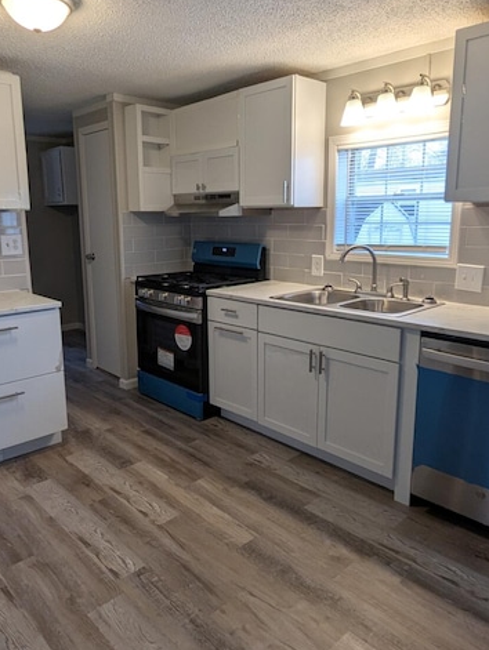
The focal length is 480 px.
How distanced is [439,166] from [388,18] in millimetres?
819

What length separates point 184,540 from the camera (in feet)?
7.04

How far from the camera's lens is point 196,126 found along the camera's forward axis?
352cm

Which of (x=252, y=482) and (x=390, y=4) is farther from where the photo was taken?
(x=252, y=482)

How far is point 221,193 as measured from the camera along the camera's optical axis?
347 centimetres

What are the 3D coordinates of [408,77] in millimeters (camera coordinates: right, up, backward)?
(920, 1399, -2681)

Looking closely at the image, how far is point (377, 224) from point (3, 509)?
258 centimetres

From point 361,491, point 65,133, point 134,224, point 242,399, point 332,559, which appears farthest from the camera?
point 65,133

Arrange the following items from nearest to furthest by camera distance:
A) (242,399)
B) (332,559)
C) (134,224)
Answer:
(332,559) → (242,399) → (134,224)

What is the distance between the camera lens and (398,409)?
233 cm

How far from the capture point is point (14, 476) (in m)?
2.65

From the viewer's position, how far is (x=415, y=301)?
2788mm

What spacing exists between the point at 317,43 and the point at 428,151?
85 cm

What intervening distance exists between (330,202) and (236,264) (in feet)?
2.91

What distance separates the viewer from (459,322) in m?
2.18

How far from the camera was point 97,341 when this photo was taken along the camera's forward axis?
14.4ft

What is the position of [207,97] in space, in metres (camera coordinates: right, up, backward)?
(-0.29, 1.83, -3.78)

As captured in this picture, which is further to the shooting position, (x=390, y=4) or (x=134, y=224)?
(x=134, y=224)

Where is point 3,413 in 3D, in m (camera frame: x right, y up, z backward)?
(-1.34, -0.48, -2.70)

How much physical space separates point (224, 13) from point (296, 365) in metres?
1.79

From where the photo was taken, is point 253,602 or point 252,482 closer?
point 253,602

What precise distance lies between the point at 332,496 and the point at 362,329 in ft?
2.79

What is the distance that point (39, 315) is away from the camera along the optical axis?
9.06 feet
